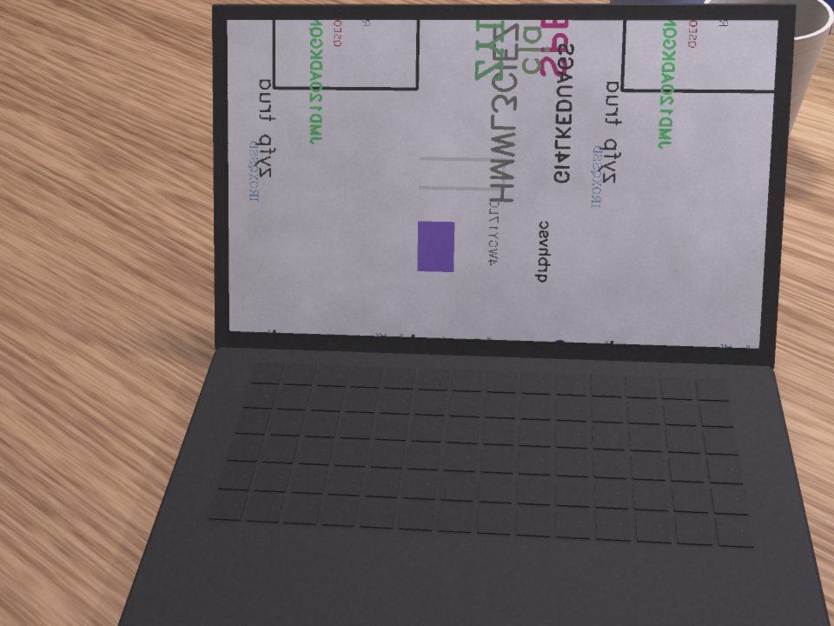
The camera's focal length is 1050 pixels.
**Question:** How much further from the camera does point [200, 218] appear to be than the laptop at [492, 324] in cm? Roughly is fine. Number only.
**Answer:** 14

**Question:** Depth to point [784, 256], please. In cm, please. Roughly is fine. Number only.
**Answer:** 67

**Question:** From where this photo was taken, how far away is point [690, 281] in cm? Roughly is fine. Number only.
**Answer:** 58

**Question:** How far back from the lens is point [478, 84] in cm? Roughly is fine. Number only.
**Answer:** 58

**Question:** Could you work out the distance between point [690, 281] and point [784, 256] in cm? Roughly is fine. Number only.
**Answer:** 13

